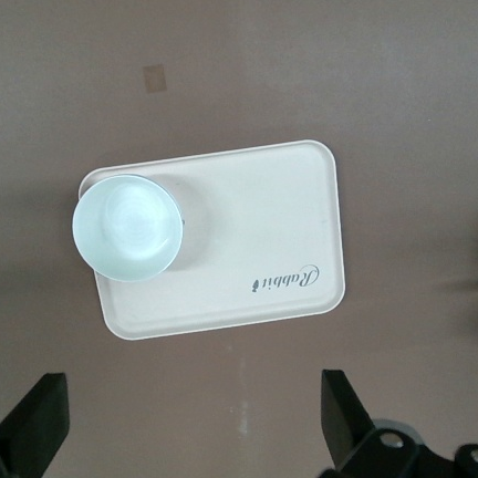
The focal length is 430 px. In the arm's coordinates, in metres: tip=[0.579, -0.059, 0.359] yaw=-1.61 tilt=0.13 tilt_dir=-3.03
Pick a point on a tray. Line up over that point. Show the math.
Tray: pixel (265, 246)
Where the gripper would land: (208, 202)
Offset right in the picture ≈ 0.069 m
Offset up in the picture ≈ -0.056 m
Picture right, in the arm's axes = (cos(yaw), sin(yaw)) = (cos(-1.61), sin(-1.61)) = (-0.039, -0.999)
Picture up, in the arm's axes = (-sin(yaw), cos(yaw)) = (0.999, -0.039)
Move = offset right × picture right + offset up × picture up = 0.069 × (-0.039, -0.999) + (-0.056) × (0.999, -0.039) = (-0.059, -0.067) m
Target = tip + move = (0.579, -0.059) + (-0.059, -0.067) = (0.520, -0.126) m
Distance to move = √((-0.059)² + (-0.067)²) = 0.089 m
Lined up to begin with (within 0.02 m)? 0.089 ≥ 0.02, so no
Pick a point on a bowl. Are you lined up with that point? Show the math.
Bowl: pixel (126, 228)
Where the gripper would land: (208, 202)
Offset right in the picture ≈ -0.097 m
Offset up in the picture ≈ -0.026 m
Picture right, in the arm's axes = (cos(yaw), sin(yaw)) = (cos(-1.61), sin(-1.61)) = (-0.039, -0.999)
Picture up, in the arm's axes = (-sin(yaw), cos(yaw)) = (0.999, -0.039)
Move = offset right × picture right + offset up × picture up = -0.097 × (-0.039, -0.999) + (-0.026) × (0.999, -0.039) = (-0.022, 0.098) m
Target = tip + move = (0.579, -0.059) + (-0.022, 0.098) = (0.557, 0.039) m
Distance to move = √((-0.022)² + 0.098²) = 0.100 m
Lined up (within 0.02 m)? 0.100 ≥ 0.02, so no
